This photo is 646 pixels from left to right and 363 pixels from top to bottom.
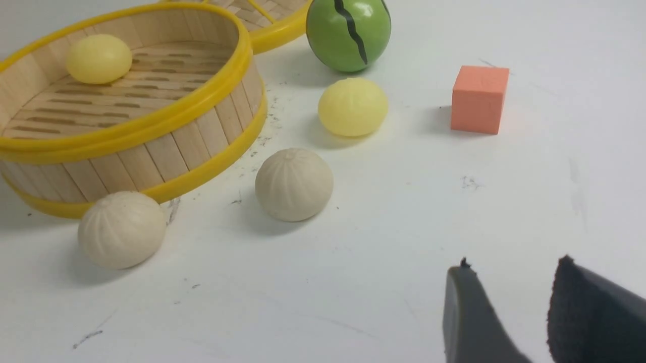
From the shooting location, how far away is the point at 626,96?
344mm

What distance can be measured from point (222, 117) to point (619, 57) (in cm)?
32.7

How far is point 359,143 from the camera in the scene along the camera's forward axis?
0.349 metres

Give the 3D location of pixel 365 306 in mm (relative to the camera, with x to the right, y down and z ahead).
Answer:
(18, 63, 247)

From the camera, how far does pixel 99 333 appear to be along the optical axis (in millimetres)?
259

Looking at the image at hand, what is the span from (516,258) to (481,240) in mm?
21

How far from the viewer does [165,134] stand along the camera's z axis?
0.302 m

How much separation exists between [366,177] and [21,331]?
0.231m

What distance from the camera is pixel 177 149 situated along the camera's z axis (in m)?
0.314

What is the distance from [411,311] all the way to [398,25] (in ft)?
1.117

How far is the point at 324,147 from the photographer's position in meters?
0.352

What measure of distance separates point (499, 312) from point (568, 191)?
3.96 inches

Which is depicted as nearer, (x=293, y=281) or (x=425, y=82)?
(x=293, y=281)

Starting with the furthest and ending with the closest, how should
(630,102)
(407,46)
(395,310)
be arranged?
(407,46)
(630,102)
(395,310)

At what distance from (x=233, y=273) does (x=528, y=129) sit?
0.751 ft

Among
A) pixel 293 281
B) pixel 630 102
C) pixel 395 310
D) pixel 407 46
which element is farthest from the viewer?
pixel 407 46

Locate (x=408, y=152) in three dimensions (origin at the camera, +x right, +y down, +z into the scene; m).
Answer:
(0.055, -0.027, 0.334)

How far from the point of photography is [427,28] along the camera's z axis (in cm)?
46.9

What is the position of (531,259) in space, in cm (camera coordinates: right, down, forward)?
(11.0, 3.8, 25.4)

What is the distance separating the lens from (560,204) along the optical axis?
278 mm

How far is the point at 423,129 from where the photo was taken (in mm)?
351

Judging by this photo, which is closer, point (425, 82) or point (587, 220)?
point (587, 220)

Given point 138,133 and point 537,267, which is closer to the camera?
point 537,267
